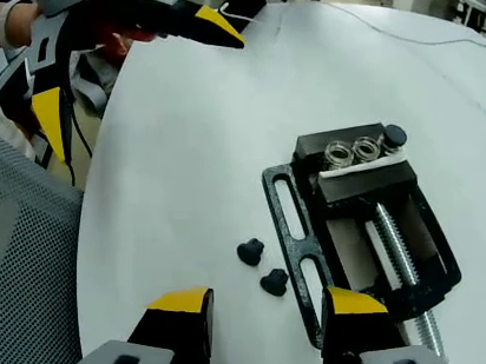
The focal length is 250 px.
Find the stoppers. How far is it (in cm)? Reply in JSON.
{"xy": [247, 251], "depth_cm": 16.9}
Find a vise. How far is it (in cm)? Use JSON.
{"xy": [284, 209], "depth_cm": 20.0}
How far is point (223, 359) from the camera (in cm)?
13.2
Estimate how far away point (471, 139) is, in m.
0.25
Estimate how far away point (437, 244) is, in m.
0.17
